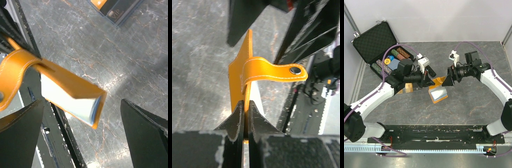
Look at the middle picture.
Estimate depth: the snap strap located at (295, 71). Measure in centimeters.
Approximately 12.3 centimeters.
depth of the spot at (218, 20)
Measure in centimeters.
Around 39.2 centimeters.
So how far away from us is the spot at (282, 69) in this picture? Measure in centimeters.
About 12.4 centimeters.
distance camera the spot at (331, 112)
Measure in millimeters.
Around 519 millimeters.
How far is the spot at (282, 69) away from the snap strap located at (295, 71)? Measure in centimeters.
I get 1.0 centimeters.
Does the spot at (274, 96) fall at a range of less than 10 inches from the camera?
nope
